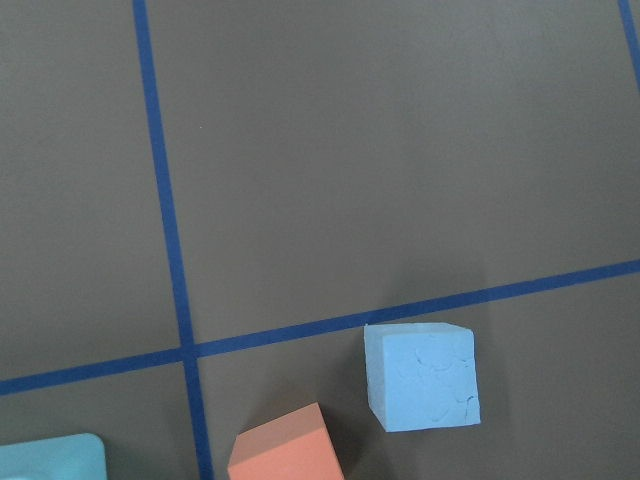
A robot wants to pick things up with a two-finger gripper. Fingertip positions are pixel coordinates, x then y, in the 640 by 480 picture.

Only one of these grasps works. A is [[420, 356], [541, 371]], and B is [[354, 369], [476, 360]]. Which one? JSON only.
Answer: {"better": "B", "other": "finger_hits_object"}

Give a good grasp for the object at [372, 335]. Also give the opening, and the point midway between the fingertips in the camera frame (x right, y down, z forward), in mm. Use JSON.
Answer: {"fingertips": [[410, 304], [418, 434]], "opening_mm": 89, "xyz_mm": [66, 88, 323]}

